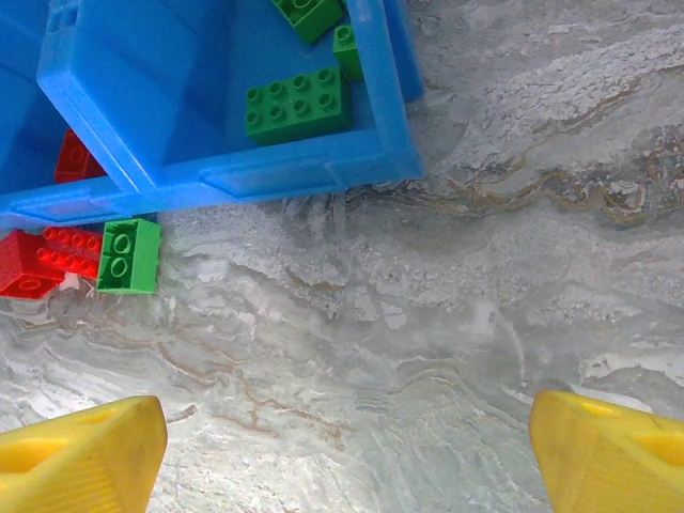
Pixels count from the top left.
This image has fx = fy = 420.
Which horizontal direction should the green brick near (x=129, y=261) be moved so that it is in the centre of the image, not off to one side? right
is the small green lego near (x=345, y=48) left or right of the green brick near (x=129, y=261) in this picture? right
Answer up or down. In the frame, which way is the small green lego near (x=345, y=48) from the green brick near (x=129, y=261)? up
